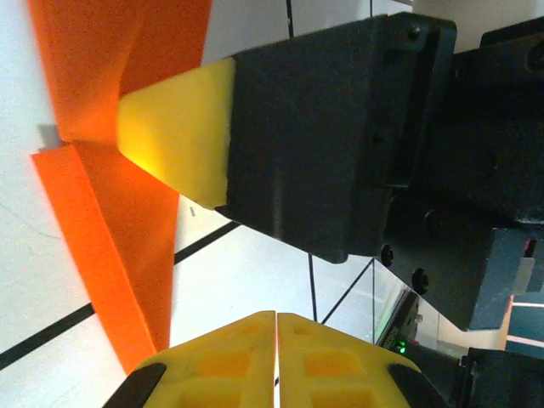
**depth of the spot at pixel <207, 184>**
3.0 inches.

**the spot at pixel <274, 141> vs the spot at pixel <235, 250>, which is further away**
The spot at pixel <235, 250>.

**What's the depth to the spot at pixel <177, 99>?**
3.0 inches.

